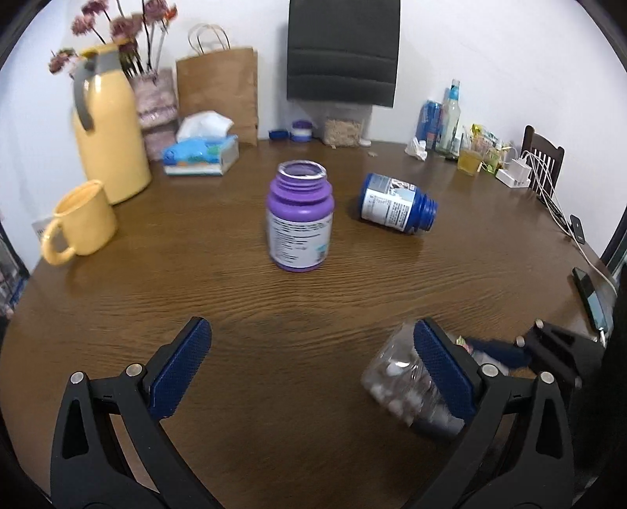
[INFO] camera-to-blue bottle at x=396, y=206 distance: 275 millimeters
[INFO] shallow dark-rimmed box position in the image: Can't see any shallow dark-rimmed box
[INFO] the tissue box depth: 382 millimeters
